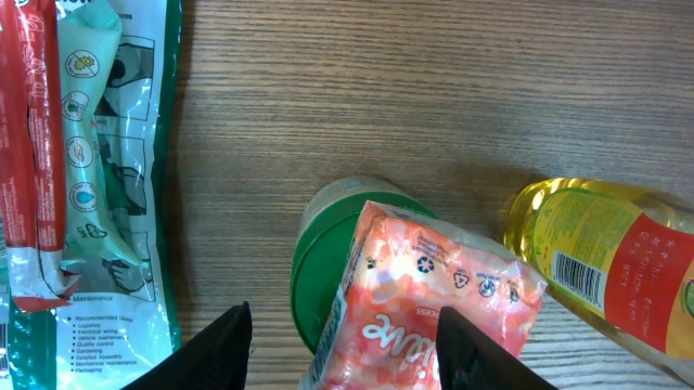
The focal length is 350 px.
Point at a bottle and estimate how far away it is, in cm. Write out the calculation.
Position in the image: (601, 233)
Endpoints: (587, 321), (662, 193)
Span in the image = sqrt((662 - 587)**2 + (321 - 193)**2) = 148 px
Real span ~ 6.0 cm
Depth = focal length * real span / span in the image = 350 * 6.0 / 148 = 14.2 cm
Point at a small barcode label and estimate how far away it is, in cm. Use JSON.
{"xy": [583, 280], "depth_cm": 14.8}
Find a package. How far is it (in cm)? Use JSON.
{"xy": [425, 265], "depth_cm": 9.2}
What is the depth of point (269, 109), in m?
0.190
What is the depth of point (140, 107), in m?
0.169
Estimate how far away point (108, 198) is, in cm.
17.3
